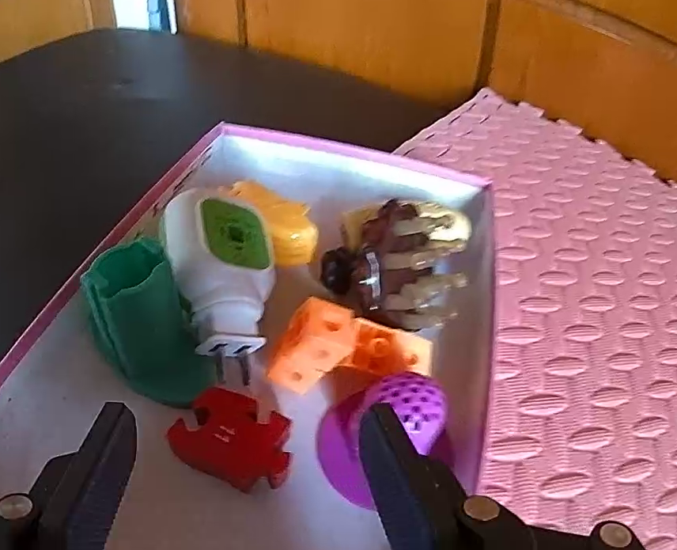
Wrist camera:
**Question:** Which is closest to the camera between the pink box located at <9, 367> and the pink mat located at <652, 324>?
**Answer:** The pink box

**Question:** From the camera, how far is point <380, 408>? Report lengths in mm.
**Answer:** 111 mm

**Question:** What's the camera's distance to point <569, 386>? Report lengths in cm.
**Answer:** 23.0 cm

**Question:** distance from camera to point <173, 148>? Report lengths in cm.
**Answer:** 41.9 cm

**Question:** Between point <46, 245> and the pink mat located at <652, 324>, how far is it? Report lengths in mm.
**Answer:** 424 mm

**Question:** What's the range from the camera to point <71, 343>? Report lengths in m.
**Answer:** 0.201 m

